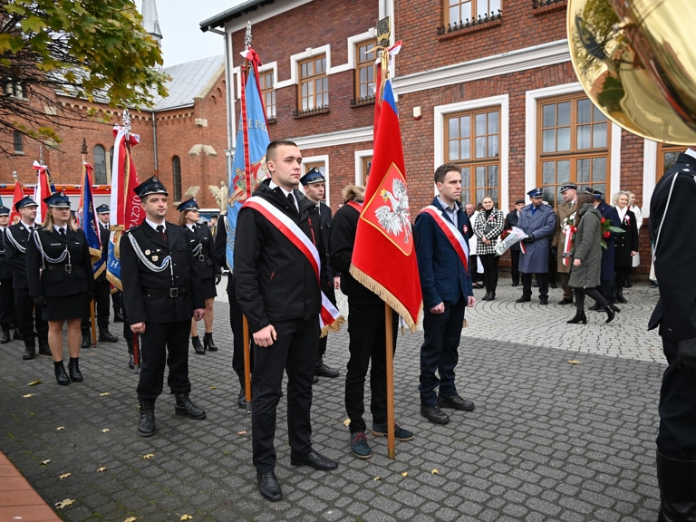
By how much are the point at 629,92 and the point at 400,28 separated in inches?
567

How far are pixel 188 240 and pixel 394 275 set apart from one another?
84.7 inches

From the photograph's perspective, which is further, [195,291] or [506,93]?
[506,93]

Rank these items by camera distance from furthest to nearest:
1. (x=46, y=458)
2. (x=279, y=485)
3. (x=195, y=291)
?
1. (x=195, y=291)
2. (x=46, y=458)
3. (x=279, y=485)

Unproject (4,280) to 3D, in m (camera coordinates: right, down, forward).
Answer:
(-6.05, 0.34, 9.37)

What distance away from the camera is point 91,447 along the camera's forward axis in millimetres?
4289

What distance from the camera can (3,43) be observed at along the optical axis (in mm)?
4232

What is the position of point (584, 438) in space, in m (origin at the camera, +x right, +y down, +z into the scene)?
(1.84, 1.38, 3.99)

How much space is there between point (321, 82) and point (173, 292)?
580 inches

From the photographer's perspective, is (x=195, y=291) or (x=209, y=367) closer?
(x=195, y=291)

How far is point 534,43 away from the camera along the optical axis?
12.0m

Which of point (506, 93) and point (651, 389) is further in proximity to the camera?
point (506, 93)

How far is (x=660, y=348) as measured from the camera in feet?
21.3

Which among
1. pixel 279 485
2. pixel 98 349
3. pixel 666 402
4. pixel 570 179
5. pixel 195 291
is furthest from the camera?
pixel 570 179

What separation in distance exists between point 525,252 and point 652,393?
572 cm

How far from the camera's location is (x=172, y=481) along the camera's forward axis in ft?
11.9

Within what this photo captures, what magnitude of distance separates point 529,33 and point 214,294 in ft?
31.3

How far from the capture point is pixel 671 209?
267cm

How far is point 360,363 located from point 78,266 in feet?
14.1

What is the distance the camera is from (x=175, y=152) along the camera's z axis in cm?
3843

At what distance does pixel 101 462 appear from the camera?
400 centimetres

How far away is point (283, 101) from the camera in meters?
19.1

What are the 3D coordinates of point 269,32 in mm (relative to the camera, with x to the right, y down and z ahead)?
(-2860, -8378, 19165)
